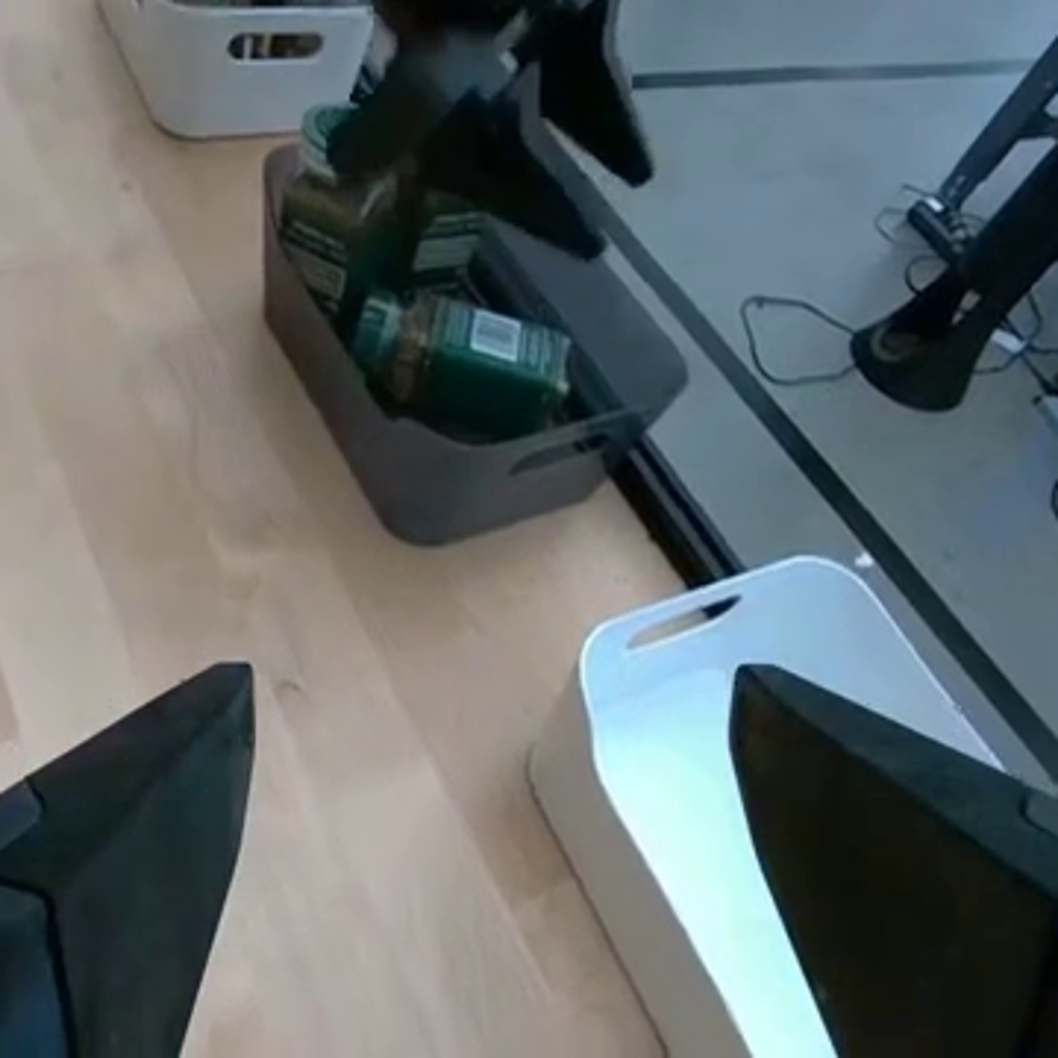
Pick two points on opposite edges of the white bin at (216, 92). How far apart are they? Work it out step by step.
Real size ≈ 13.3 cm
Opposite edges: (130, 69), (357, 69)
Size in pixels = 357 − 130 = 227 px
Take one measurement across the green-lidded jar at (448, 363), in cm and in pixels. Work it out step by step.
Real size ≈ 10.5 cm
Opposite edges: (353, 335), (564, 399)
Size in pixels = √((564 − 353)² + (399 − 335)²) = 220 px
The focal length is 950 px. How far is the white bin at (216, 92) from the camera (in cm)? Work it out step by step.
Distance = focal length × real size ÷ size in pixels = 950 × 13.3 ÷ 227 = 55.7 cm
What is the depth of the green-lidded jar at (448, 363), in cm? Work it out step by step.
Distance = focal length × real size ÷ size in pixels = 950 × 10.5 ÷ 220 = 45.3 cm
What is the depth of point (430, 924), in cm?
33.9
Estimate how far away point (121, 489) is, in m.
0.416
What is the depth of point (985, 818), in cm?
6.8
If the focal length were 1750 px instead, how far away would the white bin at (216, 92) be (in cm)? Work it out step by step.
Distance = focal length × real size ÷ size in pixels = 1750 × 13.3 ÷ 227 = 102.5 cm
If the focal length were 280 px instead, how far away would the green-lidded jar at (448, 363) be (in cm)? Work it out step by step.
Distance = focal length × real size ÷ size in pixels = 280 × 10.5 ÷ 220 = 13.4 cm
